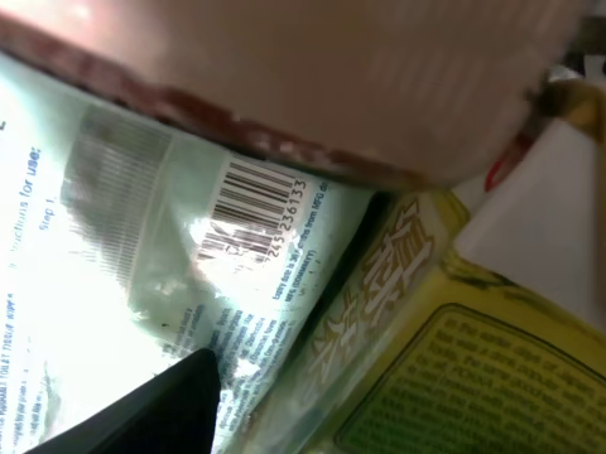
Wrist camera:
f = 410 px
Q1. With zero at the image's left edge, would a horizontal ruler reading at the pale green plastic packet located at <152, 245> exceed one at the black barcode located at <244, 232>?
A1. no

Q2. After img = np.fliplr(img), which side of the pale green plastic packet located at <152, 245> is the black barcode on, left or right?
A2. left

